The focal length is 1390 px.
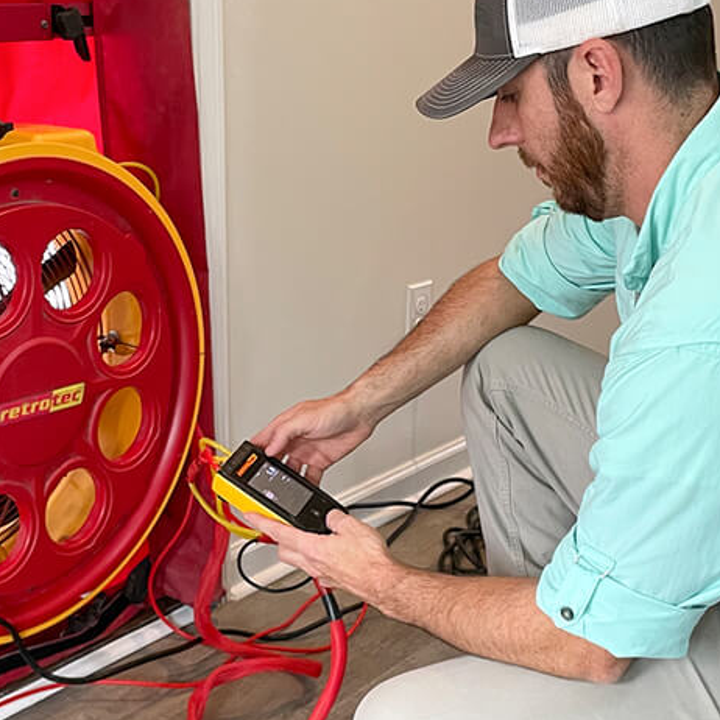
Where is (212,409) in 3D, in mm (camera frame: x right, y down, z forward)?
(-235, 78, 2209)

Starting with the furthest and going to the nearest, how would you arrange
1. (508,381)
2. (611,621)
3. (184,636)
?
(184,636)
(508,381)
(611,621)

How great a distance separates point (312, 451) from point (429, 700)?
20.3 inches

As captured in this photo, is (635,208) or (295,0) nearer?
(635,208)

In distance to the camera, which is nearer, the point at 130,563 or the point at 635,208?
the point at 635,208

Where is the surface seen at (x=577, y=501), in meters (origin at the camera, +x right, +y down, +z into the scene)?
(0.28, 0.18, 1.79)

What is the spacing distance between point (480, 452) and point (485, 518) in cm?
9

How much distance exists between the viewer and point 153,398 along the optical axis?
6.67 ft

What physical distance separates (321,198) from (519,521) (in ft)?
2.67

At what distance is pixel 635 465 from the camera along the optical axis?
1.23m

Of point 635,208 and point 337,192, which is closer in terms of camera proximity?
point 635,208

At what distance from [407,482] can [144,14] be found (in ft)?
3.77

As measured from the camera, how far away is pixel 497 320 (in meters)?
1.90

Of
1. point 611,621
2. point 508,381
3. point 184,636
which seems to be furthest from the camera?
point 184,636

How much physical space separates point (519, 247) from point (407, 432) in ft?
3.00

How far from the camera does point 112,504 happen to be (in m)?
2.00

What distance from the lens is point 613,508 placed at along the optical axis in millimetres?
1245

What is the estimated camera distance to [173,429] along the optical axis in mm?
2070

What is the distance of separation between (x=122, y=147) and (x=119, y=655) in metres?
0.77

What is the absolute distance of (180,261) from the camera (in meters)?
2.01

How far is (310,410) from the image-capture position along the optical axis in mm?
1812

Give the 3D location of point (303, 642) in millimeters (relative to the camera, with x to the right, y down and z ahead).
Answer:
(-90, 450, 2190)

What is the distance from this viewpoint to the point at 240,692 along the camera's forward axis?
2.02 meters
